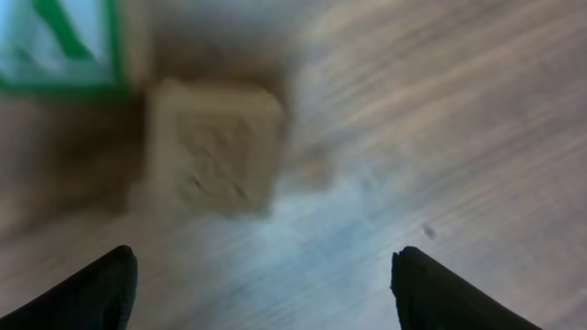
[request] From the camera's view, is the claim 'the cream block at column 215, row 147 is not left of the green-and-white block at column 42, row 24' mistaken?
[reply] no
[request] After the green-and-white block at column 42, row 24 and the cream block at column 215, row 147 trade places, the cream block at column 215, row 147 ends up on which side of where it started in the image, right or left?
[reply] left
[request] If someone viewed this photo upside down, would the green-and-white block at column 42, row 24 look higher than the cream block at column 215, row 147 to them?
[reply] no
